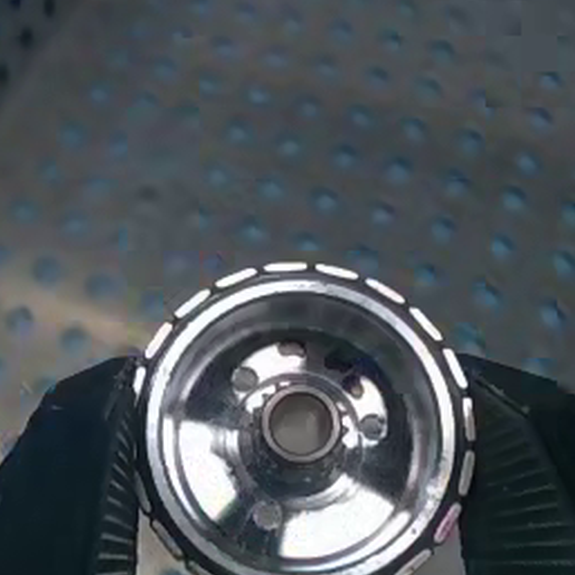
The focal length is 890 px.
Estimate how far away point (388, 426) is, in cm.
9.2
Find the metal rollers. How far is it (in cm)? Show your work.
Position in the image: (298, 432)
Edges: (147, 443), (471, 428)
Size in pixels = sqrt((471 - 147)^2 + (443 - 428)^2) = 324 px
True size: about 3.3 cm
Depth = focal length * true size / size in pixels = 890 * 3.3 / 324 = 9.1 cm
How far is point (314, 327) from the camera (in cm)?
9.6
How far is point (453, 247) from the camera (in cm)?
23.9
